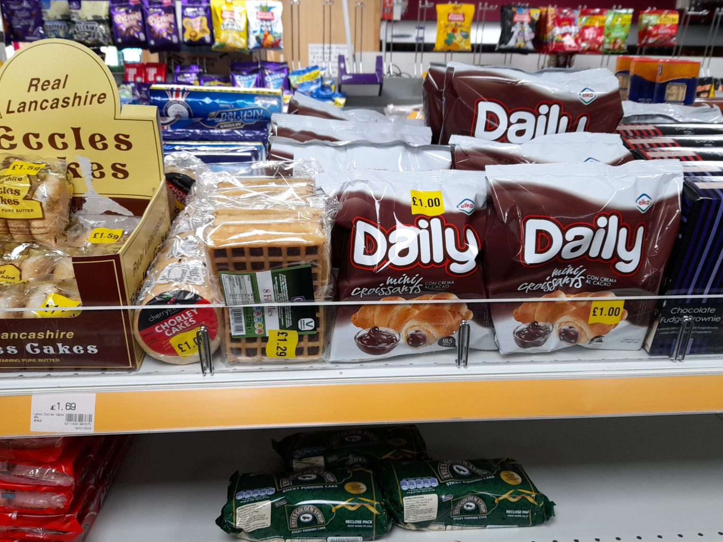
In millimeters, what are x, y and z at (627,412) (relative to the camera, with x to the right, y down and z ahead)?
(446, 237, 948)

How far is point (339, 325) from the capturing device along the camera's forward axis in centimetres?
92

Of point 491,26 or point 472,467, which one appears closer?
point 472,467

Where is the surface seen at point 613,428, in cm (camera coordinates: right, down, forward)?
(63, 39, 142)

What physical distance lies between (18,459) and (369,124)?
38.3 inches

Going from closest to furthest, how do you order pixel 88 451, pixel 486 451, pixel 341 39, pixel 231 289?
pixel 231 289
pixel 88 451
pixel 486 451
pixel 341 39

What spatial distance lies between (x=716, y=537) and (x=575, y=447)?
317 mm

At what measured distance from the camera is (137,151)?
105 cm

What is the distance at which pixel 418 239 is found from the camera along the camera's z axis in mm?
930

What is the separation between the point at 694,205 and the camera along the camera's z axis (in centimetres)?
90

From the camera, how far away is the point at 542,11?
12.2ft

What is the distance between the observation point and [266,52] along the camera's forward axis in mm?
5096

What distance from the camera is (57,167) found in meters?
1.02

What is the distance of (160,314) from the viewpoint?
0.87 m

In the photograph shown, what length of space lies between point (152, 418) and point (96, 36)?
3725 millimetres

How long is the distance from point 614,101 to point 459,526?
37.2 inches

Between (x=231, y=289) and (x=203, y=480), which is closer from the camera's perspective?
(x=231, y=289)

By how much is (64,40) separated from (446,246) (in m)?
0.75

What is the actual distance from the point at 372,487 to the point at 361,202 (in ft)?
1.80

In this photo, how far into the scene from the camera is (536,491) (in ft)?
3.67

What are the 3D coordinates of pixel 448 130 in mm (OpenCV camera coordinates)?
(203, -327, 1312)

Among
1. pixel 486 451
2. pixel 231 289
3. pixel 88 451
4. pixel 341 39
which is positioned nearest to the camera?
pixel 231 289
